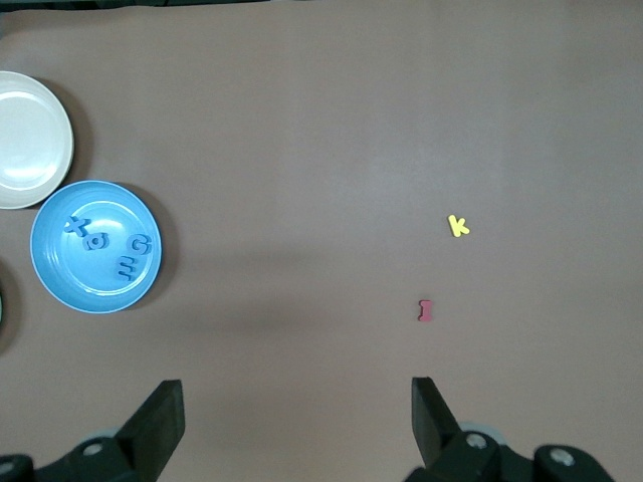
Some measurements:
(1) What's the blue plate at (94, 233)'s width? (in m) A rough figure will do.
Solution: ~0.20 meters
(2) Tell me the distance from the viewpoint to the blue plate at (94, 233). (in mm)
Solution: ~589 millimeters
